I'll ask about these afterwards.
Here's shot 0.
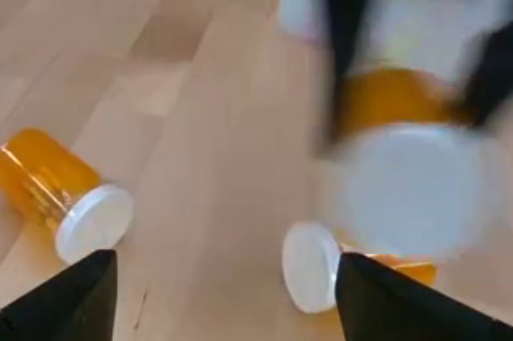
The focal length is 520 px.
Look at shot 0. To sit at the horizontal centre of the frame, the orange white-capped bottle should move right.
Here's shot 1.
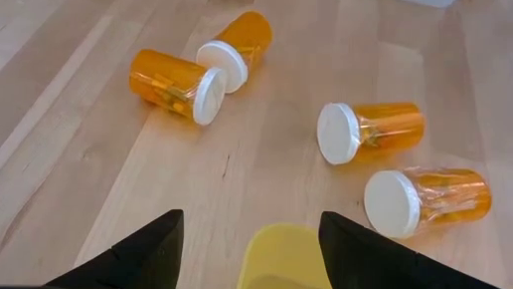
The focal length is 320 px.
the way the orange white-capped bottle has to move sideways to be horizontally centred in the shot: left.
